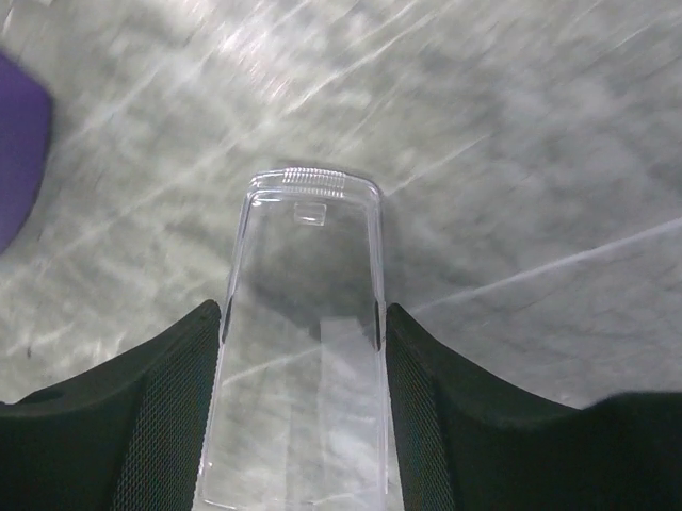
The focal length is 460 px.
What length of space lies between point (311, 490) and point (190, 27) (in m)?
0.19

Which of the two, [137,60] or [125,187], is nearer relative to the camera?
[137,60]

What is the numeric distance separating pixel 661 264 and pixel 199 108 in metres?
0.14

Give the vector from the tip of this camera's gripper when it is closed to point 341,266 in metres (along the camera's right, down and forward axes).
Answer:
(0.013, -0.014, 0.000)

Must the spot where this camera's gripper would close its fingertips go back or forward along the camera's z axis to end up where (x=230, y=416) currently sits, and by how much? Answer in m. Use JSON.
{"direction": "forward", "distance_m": 0.050}

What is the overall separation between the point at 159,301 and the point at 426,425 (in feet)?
0.41

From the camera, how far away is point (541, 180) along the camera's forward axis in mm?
123

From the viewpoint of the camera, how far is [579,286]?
13.5 centimetres

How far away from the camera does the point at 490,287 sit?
0.14 metres

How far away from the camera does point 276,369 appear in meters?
0.18

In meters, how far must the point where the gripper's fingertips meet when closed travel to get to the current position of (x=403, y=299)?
0.03

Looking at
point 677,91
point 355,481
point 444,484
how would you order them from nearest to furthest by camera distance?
point 444,484 < point 677,91 < point 355,481

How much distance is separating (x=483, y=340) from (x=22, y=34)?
17.2cm

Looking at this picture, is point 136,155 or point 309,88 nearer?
point 309,88

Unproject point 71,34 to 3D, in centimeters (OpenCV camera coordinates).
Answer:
(-7.9, -6.5, 13.1)

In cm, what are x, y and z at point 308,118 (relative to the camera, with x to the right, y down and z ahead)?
(-0.9, -3.8, 12.8)

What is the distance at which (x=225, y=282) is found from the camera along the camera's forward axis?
0.536 ft

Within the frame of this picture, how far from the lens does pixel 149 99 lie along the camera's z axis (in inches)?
5.34

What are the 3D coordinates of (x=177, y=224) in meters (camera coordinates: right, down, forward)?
(-0.056, -0.011, 0.156)

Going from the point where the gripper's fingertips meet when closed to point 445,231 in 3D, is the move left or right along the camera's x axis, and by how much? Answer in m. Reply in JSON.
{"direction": "right", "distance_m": 0.043}

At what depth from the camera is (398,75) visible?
0.12 m

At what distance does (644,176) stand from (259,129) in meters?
0.10

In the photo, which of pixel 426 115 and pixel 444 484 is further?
pixel 426 115

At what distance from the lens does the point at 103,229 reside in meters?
0.16

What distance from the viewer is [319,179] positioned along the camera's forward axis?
137 mm

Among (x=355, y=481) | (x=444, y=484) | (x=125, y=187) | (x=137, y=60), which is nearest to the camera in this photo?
(x=444, y=484)

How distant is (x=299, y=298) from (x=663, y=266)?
0.349 feet
